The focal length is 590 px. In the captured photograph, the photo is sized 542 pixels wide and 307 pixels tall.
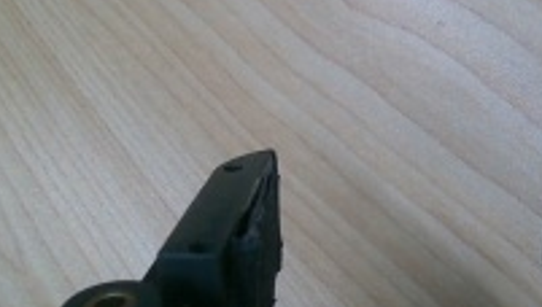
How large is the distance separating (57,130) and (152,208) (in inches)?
1.46

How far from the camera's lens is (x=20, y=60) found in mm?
179

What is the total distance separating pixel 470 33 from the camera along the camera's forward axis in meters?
0.143

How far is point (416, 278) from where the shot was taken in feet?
0.420

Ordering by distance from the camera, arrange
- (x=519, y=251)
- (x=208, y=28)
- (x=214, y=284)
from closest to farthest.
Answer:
1. (x=214, y=284)
2. (x=519, y=251)
3. (x=208, y=28)

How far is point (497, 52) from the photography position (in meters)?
0.140

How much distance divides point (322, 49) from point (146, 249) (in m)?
0.066

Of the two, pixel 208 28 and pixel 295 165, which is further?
pixel 208 28

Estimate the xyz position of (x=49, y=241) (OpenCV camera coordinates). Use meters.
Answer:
(-0.054, 0.022, 0.157)

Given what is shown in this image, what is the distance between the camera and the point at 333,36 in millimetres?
154

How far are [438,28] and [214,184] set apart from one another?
0.275 feet

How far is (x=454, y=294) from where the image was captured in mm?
125

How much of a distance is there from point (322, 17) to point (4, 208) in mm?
97

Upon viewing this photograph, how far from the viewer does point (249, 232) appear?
0.079m

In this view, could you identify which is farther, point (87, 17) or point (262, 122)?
point (87, 17)

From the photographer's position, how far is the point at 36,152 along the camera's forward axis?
6.59 inches

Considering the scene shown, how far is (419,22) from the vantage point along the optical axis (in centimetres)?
14.8

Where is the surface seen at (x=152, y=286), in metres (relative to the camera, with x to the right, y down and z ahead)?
(-0.013, 0.015, 0.071)

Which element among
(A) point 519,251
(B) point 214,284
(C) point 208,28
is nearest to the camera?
(B) point 214,284

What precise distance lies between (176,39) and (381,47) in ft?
0.187

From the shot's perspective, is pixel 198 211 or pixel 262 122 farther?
pixel 262 122

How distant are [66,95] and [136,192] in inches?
1.47

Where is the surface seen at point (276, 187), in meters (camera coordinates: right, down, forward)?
(0.001, 0.006, 0.100)
